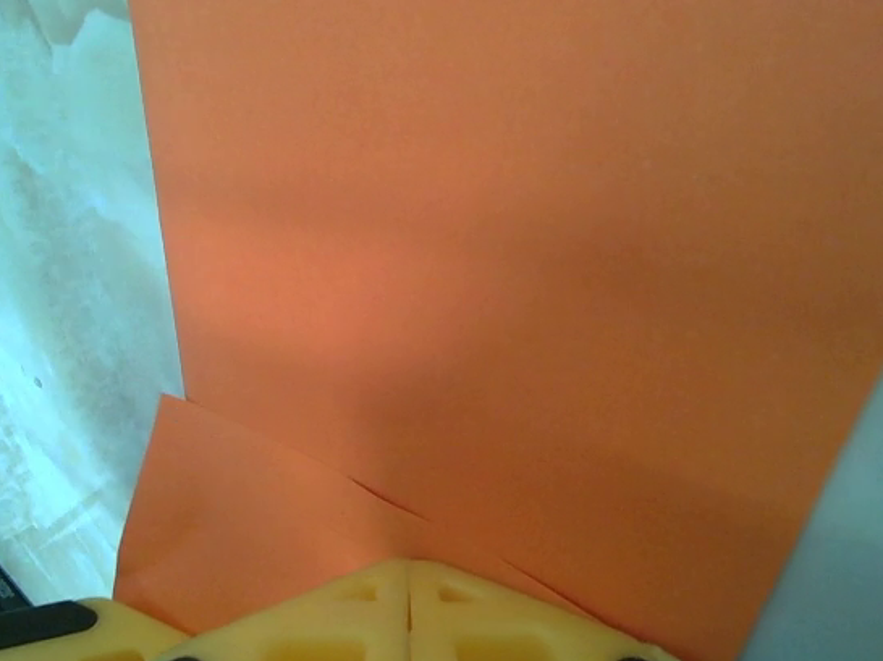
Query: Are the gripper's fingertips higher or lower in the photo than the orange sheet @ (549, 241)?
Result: Lower.
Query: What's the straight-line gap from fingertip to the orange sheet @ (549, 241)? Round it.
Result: Around 2 inches.
